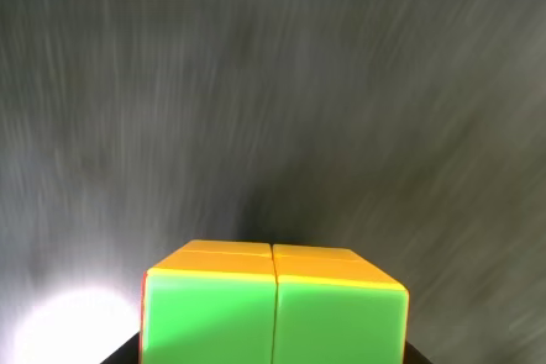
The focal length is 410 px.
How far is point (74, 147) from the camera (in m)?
0.16
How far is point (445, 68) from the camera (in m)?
0.18
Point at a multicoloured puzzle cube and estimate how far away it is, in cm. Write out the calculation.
Pixel: (273, 322)
Edge pixels: (142, 336), (405, 341)
Size in pixels = √((405 - 142)² + (341 - 336)²) = 263 px
Real size ≈ 4.8 cm
Distance from the camera = focal length · real size / size in pixels = 410 · 4.8 / 263 = 7.5 cm
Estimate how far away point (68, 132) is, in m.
0.16
